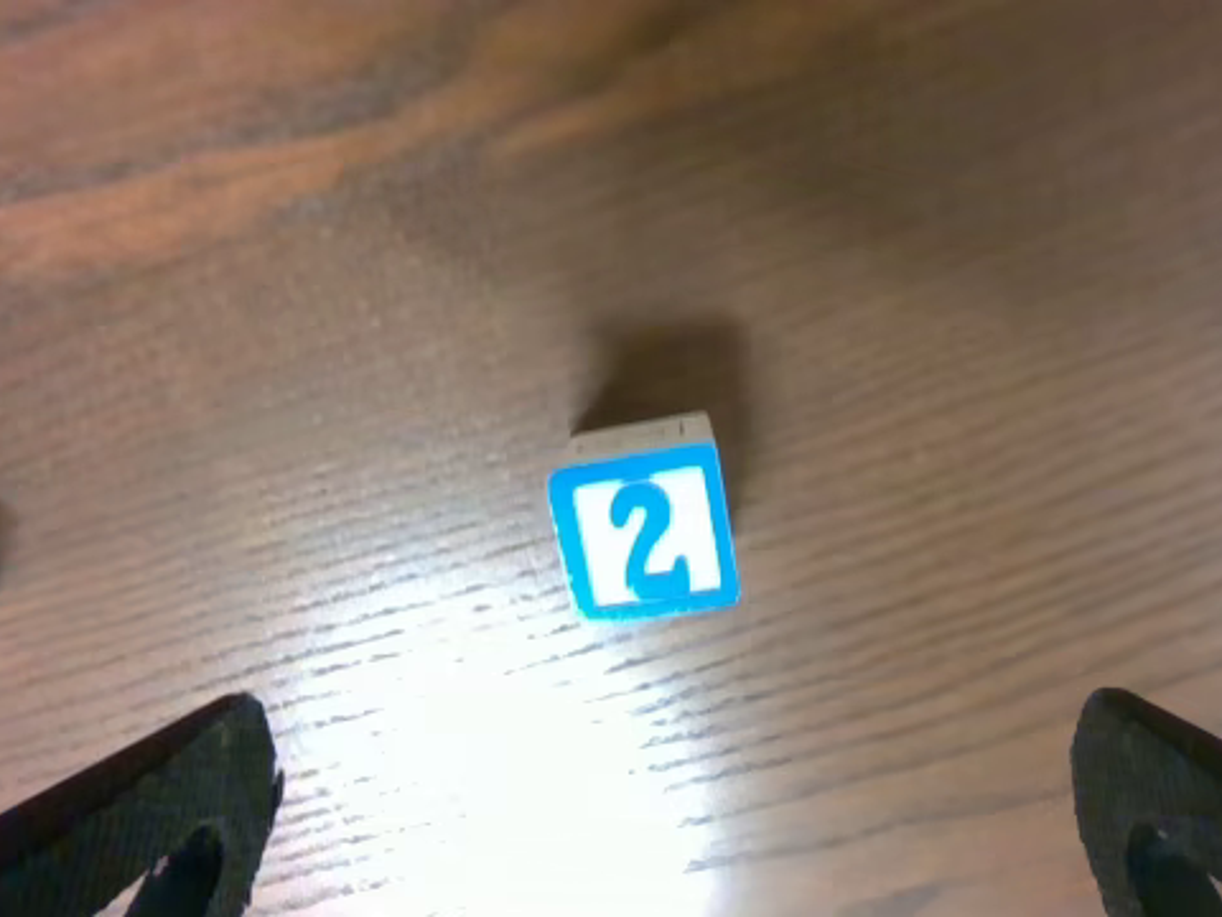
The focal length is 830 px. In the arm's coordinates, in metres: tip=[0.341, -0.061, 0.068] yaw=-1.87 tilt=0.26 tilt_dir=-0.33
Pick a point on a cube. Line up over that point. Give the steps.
Cube: at (637, 487)
Where the gripper would land: (660, 605)
Error right in the picture ≈ -0.003 m
Error up in the picture ≈ 0.021 m
Picture right, in the arm's axes = (cos(yaw), sin(yaw)) = (cos(-1.87), sin(-1.87)) = (-0.295, -0.956)
Picture up, in the arm's axes = (-sin(yaw), cos(yaw)) = (0.956, -0.295)
Move = error right · picture right + error up · picture up = -0.003 · (-0.295, -0.956) + 0.021 · (0.956, -0.295) = (0.021, -0.003) m
New position = tip + move = (0.341, -0.061) + (0.021, -0.003) = (0.362, -0.064) m
Length of the move = √(0.021² + (-0.003)²) = 0.021 m
Lined up before the move (within 0.02 m)? 0.021 ≥ 0.02, so no
